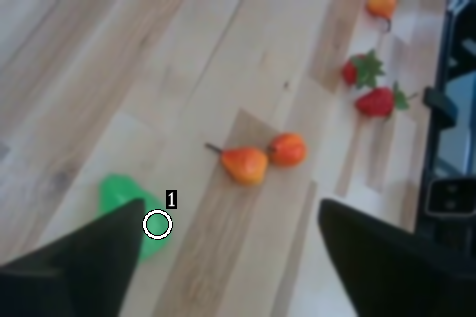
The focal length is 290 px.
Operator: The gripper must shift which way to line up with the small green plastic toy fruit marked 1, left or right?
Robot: left
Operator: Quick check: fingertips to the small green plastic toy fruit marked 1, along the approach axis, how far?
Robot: 0.065 meters
